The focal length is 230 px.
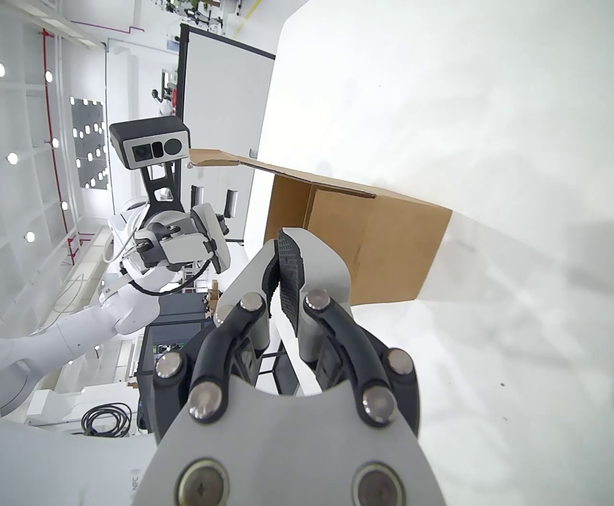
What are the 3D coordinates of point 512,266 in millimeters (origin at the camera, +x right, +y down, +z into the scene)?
(133, 12, 132)

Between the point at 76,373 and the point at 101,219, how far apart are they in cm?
366.1

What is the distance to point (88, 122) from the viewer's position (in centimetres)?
508.7

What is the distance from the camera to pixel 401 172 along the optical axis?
21.3cm

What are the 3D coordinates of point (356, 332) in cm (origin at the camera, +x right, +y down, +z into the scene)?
(1.9, 2.7, 7.3)

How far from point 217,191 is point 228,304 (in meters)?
0.879

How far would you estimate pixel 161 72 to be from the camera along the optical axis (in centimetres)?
509.9

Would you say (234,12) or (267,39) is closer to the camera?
(267,39)

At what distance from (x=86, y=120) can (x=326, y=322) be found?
25.020ft

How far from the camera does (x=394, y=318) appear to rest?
213 millimetres

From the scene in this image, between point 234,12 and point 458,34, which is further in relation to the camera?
point 234,12

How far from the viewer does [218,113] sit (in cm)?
74.6

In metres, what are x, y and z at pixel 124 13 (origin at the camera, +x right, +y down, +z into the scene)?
(-3.543, -4.851, 4.201)

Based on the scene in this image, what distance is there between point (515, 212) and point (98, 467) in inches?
21.80

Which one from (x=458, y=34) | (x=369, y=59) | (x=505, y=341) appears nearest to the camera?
(x=505, y=341)

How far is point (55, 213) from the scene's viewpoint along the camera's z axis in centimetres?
511.9

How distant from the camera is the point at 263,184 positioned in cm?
57.0

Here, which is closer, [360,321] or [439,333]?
[439,333]

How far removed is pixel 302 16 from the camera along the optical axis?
0.416m

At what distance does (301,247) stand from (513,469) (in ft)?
0.624

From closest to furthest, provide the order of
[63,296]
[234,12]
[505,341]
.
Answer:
[505,341] → [234,12] → [63,296]

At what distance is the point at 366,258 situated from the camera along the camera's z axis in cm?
15.3

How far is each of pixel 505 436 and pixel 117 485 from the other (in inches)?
17.70
